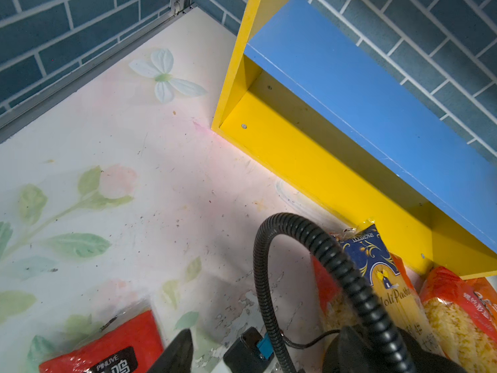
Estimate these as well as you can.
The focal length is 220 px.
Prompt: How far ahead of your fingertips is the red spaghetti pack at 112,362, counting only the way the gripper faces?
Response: 0.050 m.

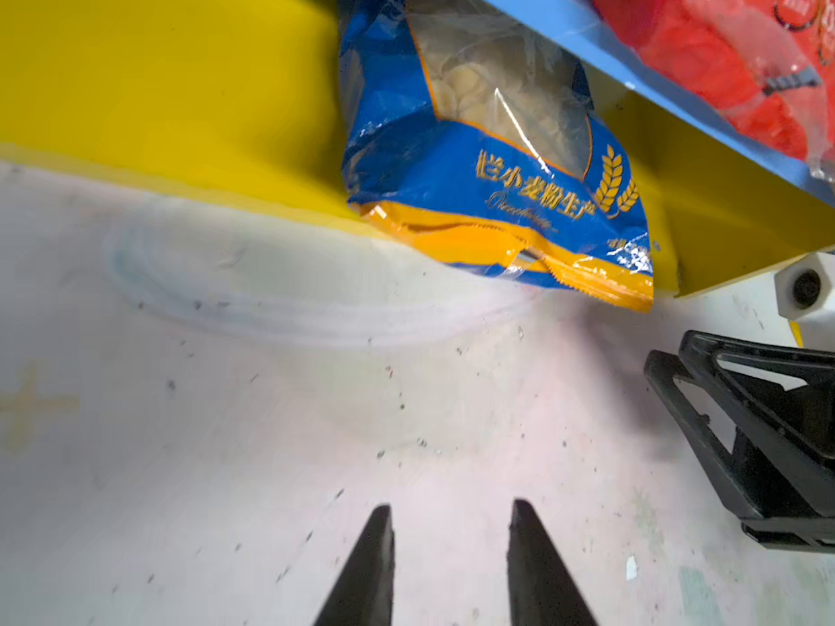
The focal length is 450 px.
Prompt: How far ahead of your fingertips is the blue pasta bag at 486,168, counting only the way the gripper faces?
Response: 0.127 m.

